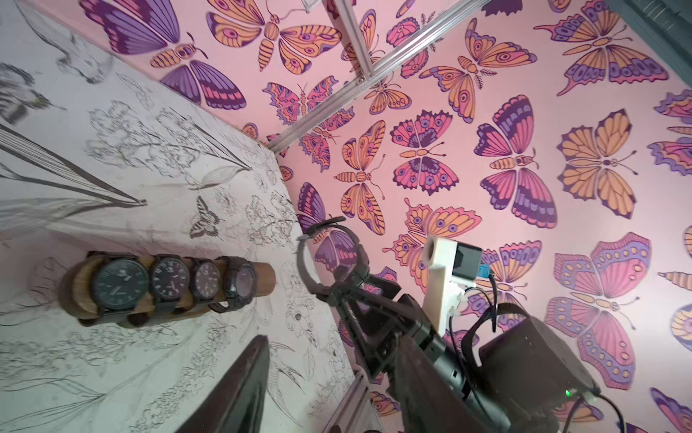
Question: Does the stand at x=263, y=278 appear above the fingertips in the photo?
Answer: Yes.

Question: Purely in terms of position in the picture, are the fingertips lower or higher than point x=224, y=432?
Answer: In the picture, the fingertips appear higher than point x=224, y=432.

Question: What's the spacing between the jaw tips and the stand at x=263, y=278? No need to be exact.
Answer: Something like 31 centimetres.

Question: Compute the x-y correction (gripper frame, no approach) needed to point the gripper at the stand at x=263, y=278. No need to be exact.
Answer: Move the gripper 11 centimetres to the left and 17 centimetres down.

